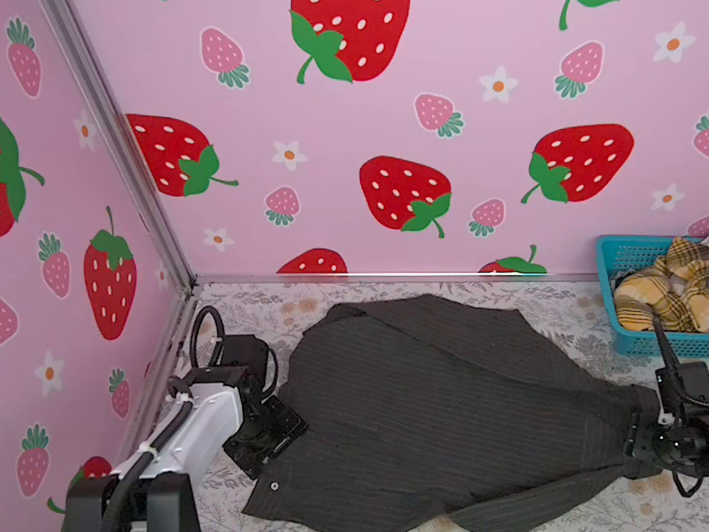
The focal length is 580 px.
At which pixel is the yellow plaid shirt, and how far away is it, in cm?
(676, 291), 108.1 cm
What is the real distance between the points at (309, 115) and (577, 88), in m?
0.451
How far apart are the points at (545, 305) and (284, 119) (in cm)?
61.2
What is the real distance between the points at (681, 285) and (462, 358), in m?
0.434
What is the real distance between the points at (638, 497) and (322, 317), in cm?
67.1
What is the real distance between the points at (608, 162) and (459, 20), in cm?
37.5
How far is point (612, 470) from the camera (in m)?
0.916
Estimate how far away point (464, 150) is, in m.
1.044
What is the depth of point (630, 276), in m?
1.106
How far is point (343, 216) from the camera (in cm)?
116.1
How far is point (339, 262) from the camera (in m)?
1.241
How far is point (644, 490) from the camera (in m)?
0.933
